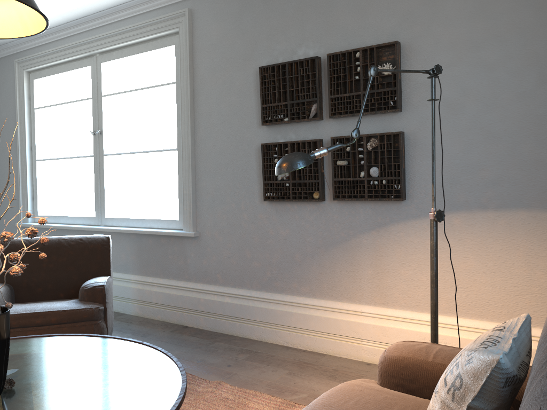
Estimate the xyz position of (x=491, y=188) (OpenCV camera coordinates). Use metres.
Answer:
(1.21, -0.07, 2.63)

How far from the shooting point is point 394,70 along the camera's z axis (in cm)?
195

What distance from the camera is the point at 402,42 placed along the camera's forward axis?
2.87m

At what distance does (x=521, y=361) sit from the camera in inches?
47.0

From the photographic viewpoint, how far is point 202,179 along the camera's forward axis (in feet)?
12.4

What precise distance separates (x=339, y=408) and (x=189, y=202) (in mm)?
2589

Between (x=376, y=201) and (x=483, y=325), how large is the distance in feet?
3.07

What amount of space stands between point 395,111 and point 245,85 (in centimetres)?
120

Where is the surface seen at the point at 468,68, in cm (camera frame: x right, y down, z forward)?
(110, -75, 267)

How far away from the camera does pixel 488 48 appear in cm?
261

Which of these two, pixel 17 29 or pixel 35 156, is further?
pixel 35 156

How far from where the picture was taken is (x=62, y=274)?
3.32 m

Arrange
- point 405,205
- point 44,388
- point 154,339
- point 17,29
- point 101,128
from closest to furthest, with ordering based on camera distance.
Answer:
point 44,388
point 17,29
point 405,205
point 154,339
point 101,128

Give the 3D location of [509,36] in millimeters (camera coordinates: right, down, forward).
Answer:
(1269, -893, 2549)

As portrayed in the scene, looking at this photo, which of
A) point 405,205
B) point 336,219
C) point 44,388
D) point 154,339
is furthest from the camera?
point 154,339

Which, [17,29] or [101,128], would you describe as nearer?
[17,29]

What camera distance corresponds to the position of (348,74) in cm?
300

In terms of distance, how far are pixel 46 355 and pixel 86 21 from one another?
11.7 ft

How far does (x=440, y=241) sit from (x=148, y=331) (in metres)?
2.33

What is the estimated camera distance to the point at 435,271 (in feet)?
6.66

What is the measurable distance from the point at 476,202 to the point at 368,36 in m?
1.22

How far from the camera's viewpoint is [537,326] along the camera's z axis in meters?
2.53

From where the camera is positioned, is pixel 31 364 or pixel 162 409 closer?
pixel 162 409
